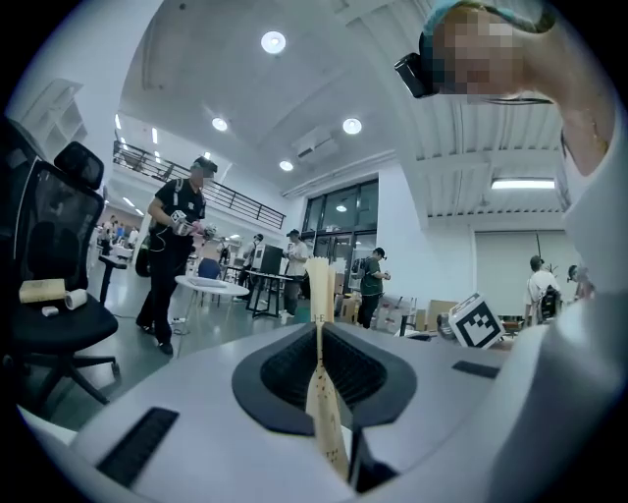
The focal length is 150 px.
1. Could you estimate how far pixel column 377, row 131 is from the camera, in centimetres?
320cm
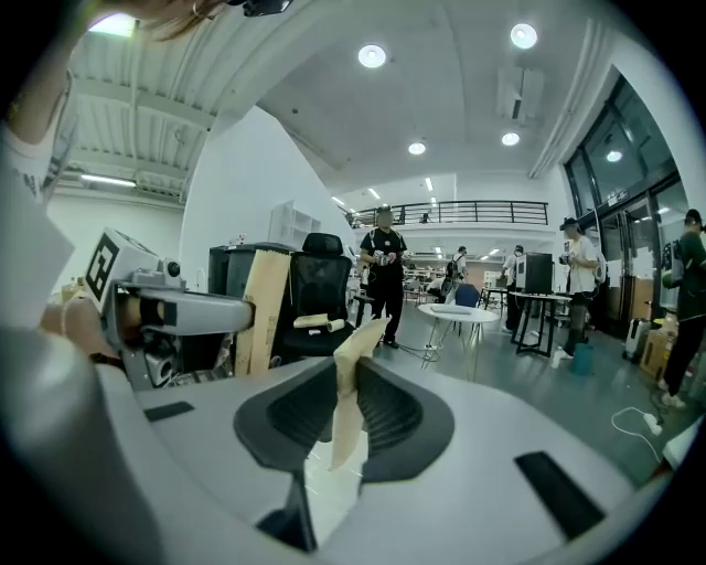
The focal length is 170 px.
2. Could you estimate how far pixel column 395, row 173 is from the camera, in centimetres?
543cm
